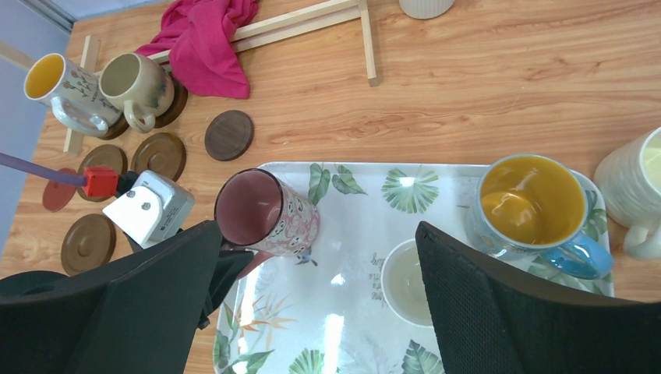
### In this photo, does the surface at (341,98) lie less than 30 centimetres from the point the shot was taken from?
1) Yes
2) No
2) No

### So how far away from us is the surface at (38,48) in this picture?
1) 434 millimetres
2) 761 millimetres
2) 761 millimetres

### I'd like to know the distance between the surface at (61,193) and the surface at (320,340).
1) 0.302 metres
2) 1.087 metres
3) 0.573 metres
3) 0.573 metres

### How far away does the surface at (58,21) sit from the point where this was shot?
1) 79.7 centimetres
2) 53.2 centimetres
1) 79.7 centimetres

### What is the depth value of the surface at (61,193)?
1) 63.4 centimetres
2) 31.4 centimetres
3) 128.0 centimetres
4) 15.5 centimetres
1) 63.4 centimetres

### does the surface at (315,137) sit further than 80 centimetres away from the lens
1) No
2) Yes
1) No

